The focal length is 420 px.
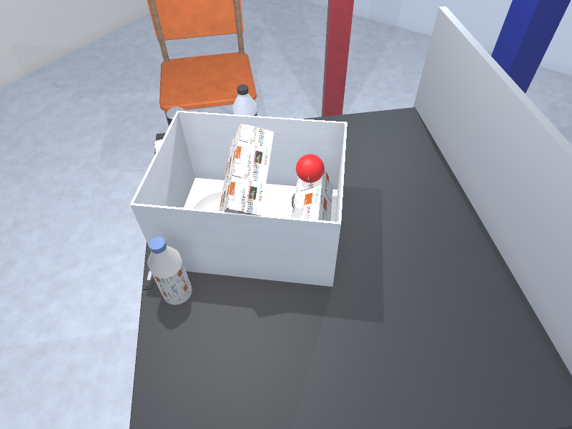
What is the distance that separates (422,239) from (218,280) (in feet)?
1.61

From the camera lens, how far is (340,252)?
98.1 centimetres

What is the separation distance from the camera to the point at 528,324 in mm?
856

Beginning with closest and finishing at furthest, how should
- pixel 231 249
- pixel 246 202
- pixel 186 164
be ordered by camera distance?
pixel 246 202 < pixel 231 249 < pixel 186 164

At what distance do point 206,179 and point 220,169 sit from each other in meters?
0.06

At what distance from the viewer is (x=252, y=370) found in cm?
80.4

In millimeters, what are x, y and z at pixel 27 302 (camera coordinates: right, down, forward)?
(-1082, 370, 1743)

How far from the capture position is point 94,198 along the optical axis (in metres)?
2.12

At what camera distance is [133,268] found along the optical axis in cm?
184.4

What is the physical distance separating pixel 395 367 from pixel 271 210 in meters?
0.47

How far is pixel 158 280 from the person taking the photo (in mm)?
828

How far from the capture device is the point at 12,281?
181.2 centimetres

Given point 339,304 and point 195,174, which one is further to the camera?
point 195,174

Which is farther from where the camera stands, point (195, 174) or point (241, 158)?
point (195, 174)

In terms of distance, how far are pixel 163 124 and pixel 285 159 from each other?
168.4 cm

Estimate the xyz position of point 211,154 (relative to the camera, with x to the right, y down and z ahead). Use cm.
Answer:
(-19.2, -15.4, 107.2)

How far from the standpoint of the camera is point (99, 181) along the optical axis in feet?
7.22

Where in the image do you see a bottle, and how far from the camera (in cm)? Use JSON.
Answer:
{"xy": [169, 272], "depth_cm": 80.6}

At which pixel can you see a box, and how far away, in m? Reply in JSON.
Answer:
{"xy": [247, 171], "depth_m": 0.778}
